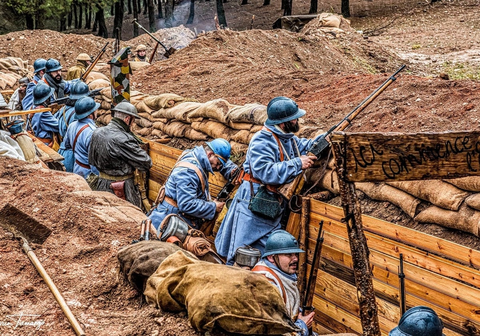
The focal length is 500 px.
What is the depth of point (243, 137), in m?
5.684
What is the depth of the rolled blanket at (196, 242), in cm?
407.8
